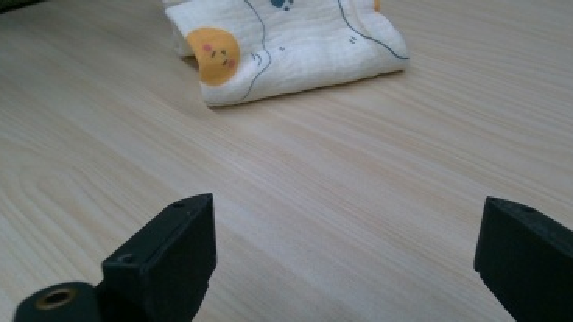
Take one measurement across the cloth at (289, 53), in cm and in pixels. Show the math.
Physical size ~ 16.2 cm
Opposite edges: (179, 53), (408, 53)
Size in the image = 408 - 179 = 229 px
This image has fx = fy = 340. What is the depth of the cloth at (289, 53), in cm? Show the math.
Distance from the camera = focal length * physical size / size in the image = 340 * 16.2 / 229 = 24.1 cm
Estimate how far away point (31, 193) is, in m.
0.169
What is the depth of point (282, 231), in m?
0.161
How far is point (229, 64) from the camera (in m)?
0.203
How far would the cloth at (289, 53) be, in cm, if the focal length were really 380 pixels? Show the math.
Distance from the camera = focal length * physical size / size in the image = 380 * 16.2 / 229 = 26.9 cm
